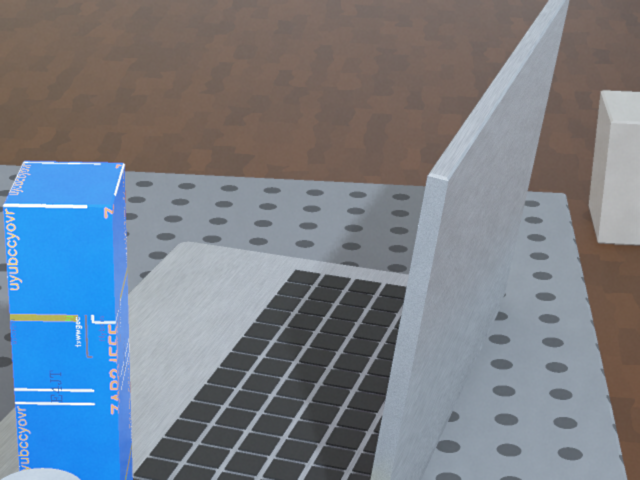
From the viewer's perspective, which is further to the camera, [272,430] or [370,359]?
[370,359]

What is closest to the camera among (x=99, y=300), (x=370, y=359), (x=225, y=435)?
(x=99, y=300)

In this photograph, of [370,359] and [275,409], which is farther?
[370,359]

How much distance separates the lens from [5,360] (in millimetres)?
829

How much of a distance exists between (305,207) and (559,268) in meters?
0.19

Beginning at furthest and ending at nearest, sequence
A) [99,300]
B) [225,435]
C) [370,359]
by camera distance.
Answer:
[370,359]
[225,435]
[99,300]

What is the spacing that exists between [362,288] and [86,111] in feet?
9.67

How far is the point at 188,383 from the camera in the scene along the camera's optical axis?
786 mm

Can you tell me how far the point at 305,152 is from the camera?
11.580ft

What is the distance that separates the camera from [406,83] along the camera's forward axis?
4041 mm

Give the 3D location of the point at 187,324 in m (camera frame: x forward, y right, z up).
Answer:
(0.848, -0.074, -0.047)

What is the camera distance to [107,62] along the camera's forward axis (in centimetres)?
414.3

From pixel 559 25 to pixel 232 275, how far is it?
0.812 feet

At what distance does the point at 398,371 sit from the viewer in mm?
594

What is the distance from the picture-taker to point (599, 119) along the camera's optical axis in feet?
10.36

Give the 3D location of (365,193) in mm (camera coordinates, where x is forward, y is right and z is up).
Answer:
(1071, 32, 33)

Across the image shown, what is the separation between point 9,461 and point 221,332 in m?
0.17

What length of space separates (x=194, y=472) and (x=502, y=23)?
4042 mm

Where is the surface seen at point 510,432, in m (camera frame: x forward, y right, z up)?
(0.773, 0.097, -0.098)

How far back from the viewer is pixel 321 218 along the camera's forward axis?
1.03 meters

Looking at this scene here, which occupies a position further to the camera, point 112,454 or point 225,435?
point 225,435

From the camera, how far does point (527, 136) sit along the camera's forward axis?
2.612 feet

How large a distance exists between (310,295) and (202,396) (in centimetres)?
13.4
